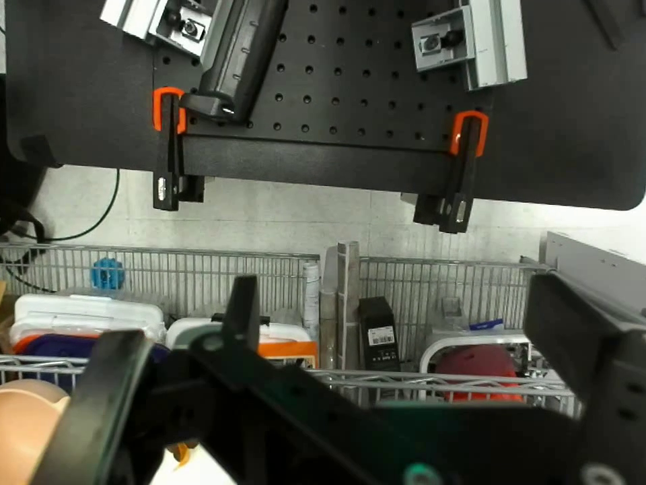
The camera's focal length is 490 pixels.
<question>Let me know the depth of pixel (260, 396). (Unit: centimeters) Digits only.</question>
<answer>8.9</answer>
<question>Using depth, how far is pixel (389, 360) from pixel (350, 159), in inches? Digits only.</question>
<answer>26.6</answer>
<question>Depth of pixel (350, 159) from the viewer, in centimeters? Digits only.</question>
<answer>46.2</answer>
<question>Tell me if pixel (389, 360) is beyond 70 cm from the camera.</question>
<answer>Yes</answer>
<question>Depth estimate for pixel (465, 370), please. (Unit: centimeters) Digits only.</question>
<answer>98.5</answer>
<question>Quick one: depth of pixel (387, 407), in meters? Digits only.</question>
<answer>0.095</answer>
